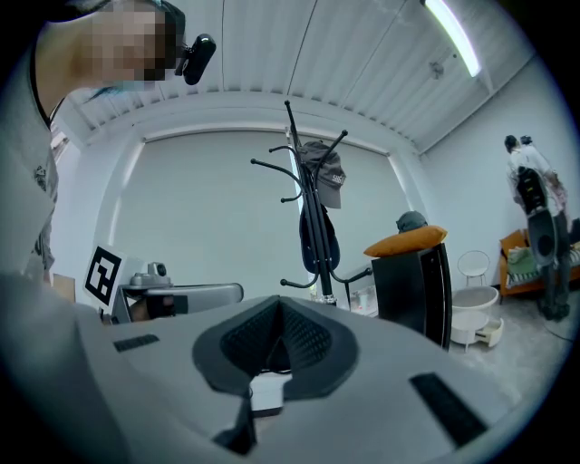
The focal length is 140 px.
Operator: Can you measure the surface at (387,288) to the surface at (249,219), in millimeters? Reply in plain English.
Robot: A string stretched from the surface at (387,288) to the surface at (249,219) would measure 1109mm.
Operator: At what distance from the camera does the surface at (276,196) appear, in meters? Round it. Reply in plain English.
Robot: Relative to the camera, the surface at (276,196) sits at a depth of 1.16m.
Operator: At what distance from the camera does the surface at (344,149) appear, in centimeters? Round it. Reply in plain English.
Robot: Seen from the camera, the surface at (344,149) lies at a depth of 154cm.
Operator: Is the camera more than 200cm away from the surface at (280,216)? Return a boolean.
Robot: false
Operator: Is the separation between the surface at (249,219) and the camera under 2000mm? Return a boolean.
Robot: true
